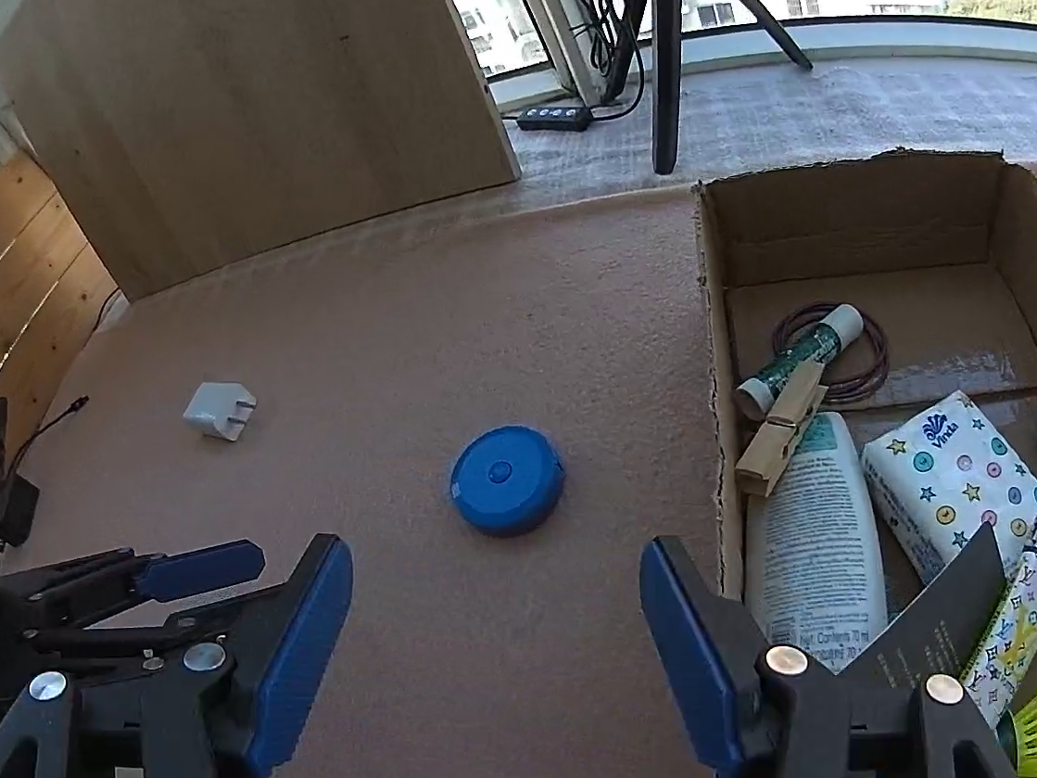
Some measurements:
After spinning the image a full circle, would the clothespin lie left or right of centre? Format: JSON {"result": "right"}
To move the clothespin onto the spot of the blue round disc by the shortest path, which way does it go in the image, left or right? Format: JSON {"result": "left"}
